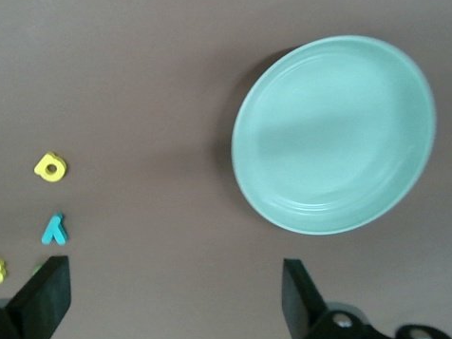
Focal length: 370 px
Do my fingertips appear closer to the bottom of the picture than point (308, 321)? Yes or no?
no
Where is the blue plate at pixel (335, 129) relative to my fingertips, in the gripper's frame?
right 14.5 cm, up 4.0 cm and forward 20.8 cm
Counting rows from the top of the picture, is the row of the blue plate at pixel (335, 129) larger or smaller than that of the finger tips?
smaller
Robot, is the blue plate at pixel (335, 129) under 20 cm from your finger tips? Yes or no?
no
